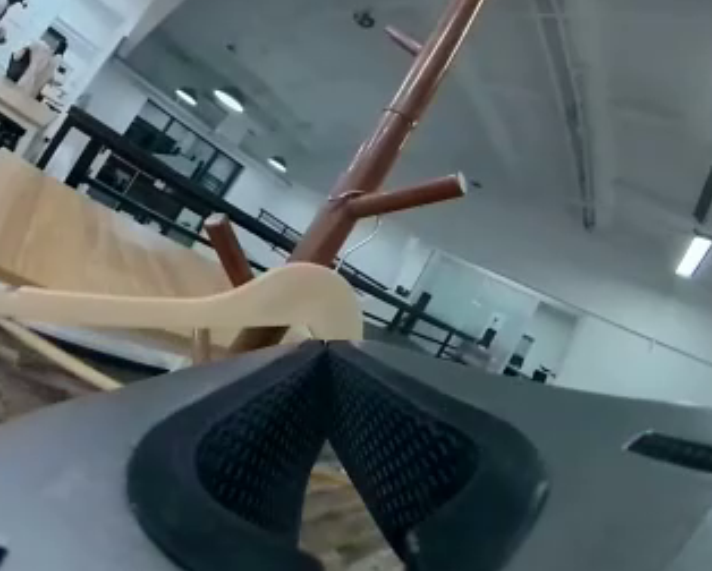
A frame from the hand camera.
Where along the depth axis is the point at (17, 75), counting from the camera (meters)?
The point at (17, 75) sits about 1.797 meters away.
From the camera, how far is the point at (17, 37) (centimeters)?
Close to 236.6 centimeters.
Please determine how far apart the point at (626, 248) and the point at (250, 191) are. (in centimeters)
About 600.9 centimeters, straight-line.
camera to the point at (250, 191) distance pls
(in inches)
Roughly 223.9 inches from the viewpoint.
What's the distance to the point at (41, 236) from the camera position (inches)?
23.5 inches from the camera.
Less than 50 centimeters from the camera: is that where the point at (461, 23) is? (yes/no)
yes
